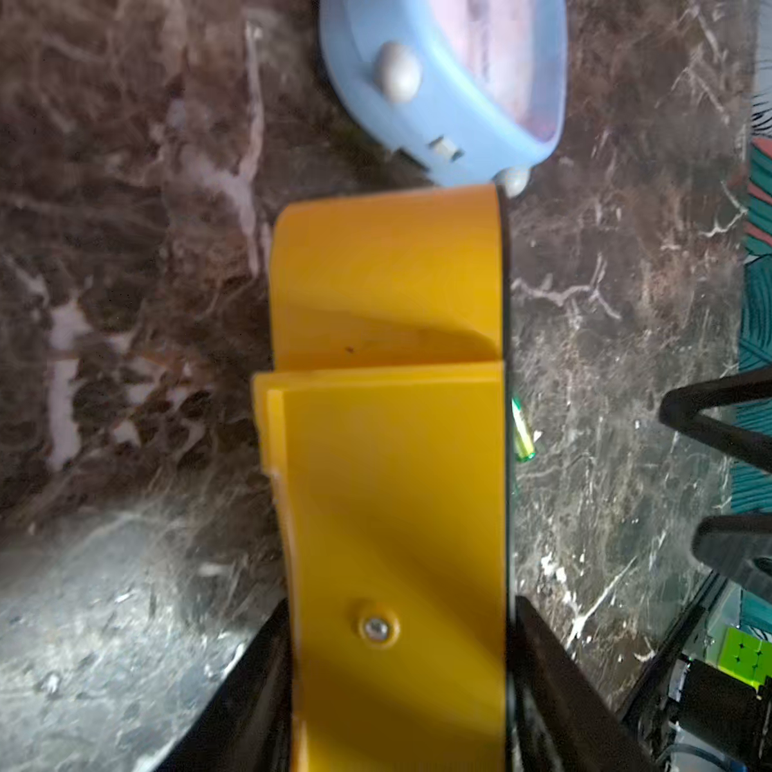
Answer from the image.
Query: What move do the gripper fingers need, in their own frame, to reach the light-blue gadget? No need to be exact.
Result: 1 centimetre to the right, 10 centimetres up and 8 centimetres forward, relative to the hand.
